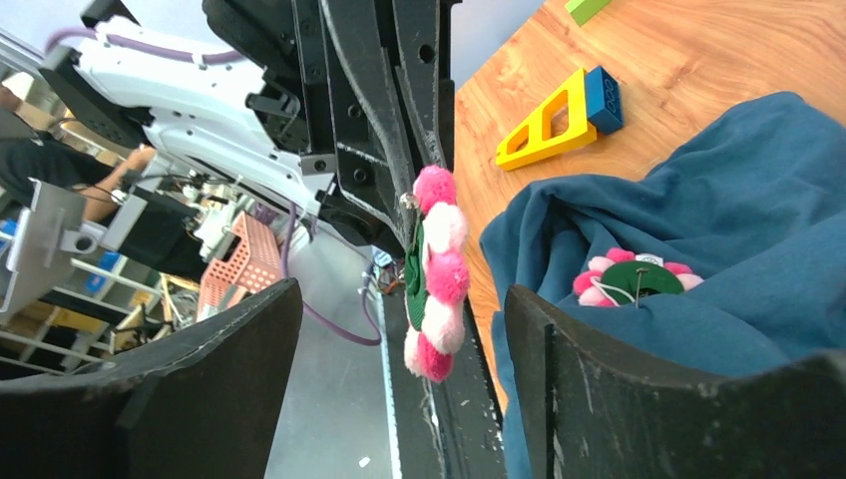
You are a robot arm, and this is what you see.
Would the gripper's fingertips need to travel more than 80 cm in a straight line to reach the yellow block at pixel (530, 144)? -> nope
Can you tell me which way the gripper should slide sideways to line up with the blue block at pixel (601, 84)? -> right
